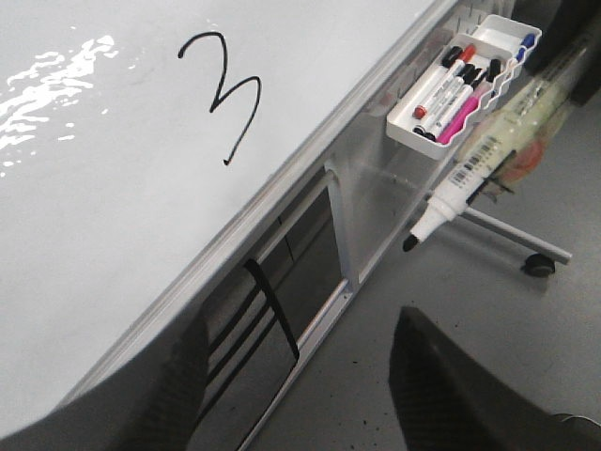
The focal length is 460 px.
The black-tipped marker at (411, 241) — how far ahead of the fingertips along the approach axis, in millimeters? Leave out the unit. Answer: 75
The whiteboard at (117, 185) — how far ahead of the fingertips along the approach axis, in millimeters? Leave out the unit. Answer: 184
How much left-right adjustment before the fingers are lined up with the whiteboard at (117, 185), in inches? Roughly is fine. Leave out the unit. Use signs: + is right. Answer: -4
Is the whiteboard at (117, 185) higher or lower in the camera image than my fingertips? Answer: higher
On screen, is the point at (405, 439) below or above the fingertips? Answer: below
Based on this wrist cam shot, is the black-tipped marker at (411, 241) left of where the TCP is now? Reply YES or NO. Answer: NO
